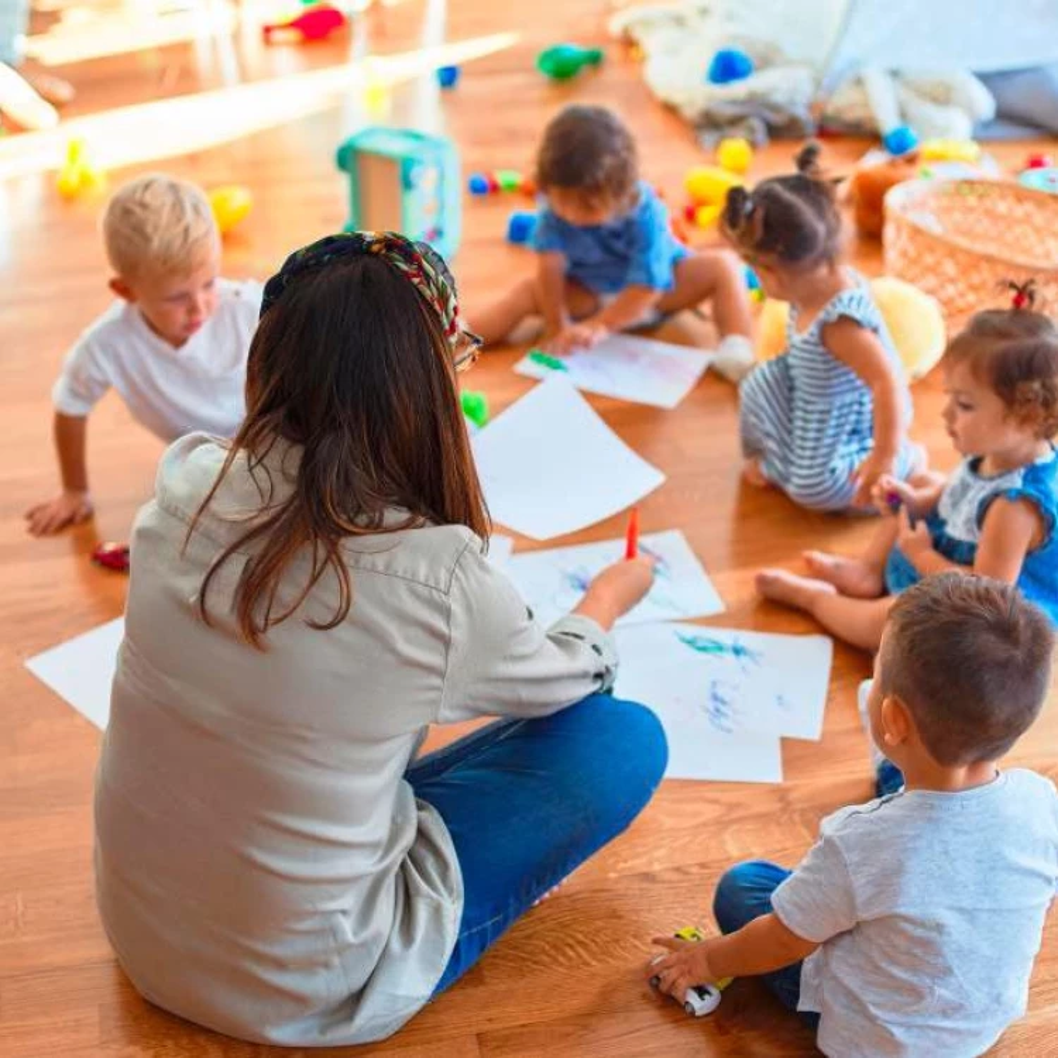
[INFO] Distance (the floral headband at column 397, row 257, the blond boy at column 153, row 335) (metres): 1.0
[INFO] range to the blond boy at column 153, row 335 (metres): 2.9
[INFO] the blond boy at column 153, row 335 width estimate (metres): 0.2
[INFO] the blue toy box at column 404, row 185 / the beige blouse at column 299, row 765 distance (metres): 1.6
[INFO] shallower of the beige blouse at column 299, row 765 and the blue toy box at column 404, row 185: beige blouse
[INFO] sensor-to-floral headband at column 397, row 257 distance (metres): 2.1
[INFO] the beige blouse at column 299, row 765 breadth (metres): 0.5
